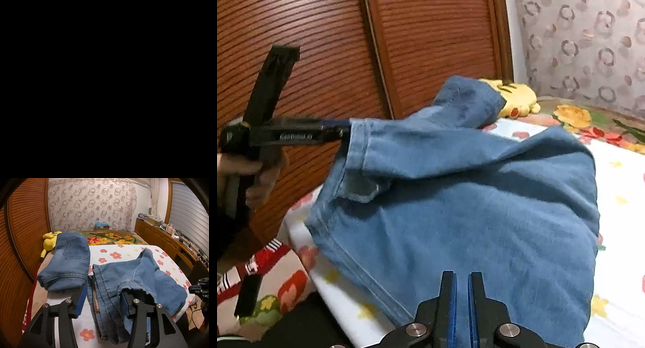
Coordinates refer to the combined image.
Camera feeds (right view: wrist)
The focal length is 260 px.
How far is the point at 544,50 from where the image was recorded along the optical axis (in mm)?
1926

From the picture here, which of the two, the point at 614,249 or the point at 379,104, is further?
the point at 379,104

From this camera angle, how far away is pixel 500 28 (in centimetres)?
121.6

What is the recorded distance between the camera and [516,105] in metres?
1.118

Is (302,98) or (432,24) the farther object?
(432,24)

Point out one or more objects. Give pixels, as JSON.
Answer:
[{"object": "loose pants", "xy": [463, 213]}]

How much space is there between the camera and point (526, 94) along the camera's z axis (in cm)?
122.8

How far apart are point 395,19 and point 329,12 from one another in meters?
0.254

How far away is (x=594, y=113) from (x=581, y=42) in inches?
34.13

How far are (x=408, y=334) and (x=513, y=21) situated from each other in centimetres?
245.7

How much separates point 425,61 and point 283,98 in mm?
559

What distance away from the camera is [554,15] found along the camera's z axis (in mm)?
1696

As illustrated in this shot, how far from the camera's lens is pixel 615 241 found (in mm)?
213

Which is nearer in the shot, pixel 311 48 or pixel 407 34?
pixel 311 48

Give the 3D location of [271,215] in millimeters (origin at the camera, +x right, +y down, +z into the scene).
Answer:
(-512, 111, 726)

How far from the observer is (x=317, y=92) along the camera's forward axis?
77.3 centimetres

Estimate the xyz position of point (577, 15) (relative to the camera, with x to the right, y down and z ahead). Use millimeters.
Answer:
(1063, -1290, 1552)

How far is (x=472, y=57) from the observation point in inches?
45.89
